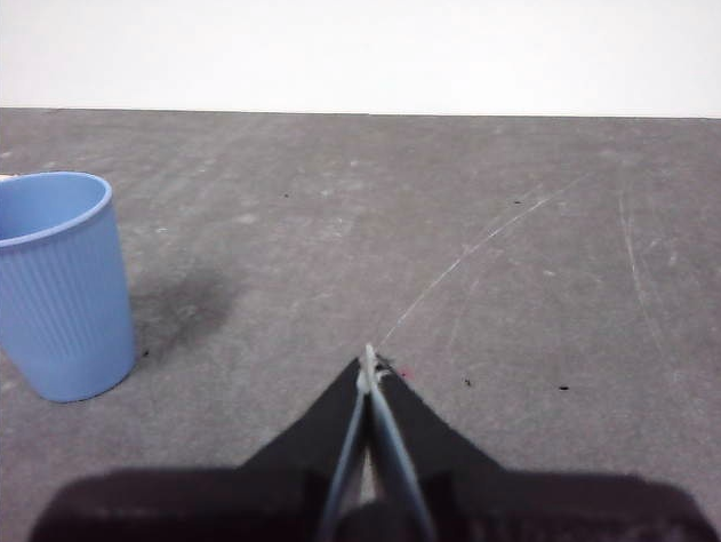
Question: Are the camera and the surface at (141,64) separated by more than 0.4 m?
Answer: yes

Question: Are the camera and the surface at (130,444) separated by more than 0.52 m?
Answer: no

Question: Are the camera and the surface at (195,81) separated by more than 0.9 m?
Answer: no

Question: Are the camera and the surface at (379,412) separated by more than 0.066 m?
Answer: yes

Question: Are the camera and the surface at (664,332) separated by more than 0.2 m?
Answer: yes

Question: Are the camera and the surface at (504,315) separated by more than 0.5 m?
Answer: no

